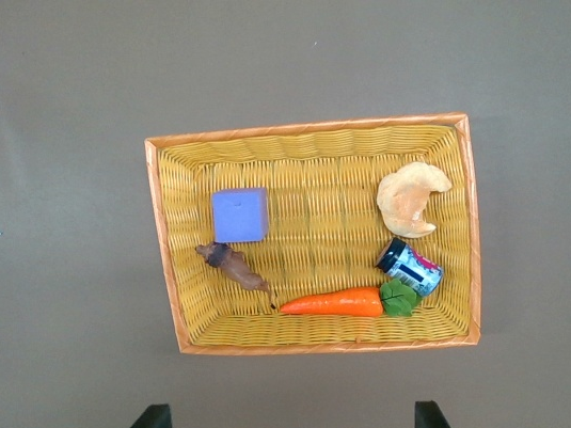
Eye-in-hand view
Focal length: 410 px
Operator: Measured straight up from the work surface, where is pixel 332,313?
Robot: Approx. 20 mm.
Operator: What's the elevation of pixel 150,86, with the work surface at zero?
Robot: Approx. 0 mm.
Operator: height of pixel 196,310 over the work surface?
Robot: Approx. 42 mm.
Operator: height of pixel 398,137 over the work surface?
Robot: Approx. 40 mm.
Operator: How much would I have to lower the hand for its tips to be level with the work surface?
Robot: Approx. 412 mm.
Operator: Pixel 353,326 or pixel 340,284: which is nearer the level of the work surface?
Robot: Pixel 340,284.
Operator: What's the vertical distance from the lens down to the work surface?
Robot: Approx. 565 mm.
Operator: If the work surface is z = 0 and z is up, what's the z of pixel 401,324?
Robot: Approx. 29 mm.
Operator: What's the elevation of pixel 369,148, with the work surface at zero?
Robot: Approx. 22 mm.
